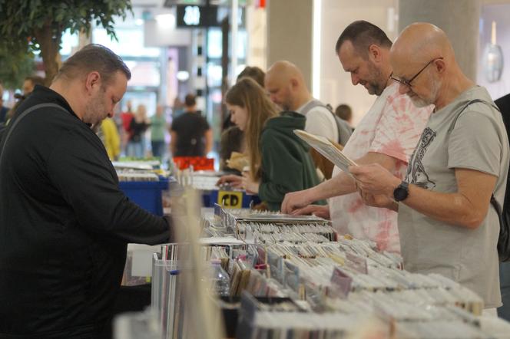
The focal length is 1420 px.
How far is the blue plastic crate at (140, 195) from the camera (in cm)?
983.5
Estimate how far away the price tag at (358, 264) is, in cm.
371.8
